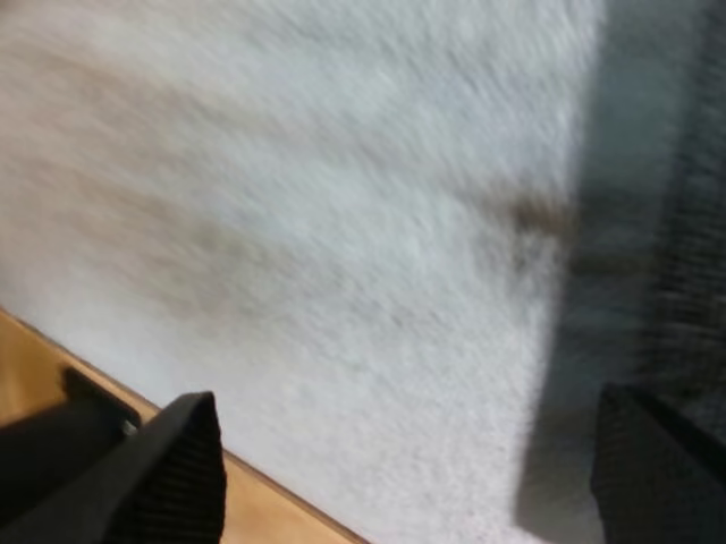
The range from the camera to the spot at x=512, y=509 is 8.4 in.
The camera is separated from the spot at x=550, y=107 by 6.6 in.
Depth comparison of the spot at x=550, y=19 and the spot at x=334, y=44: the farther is the spot at x=334, y=44.
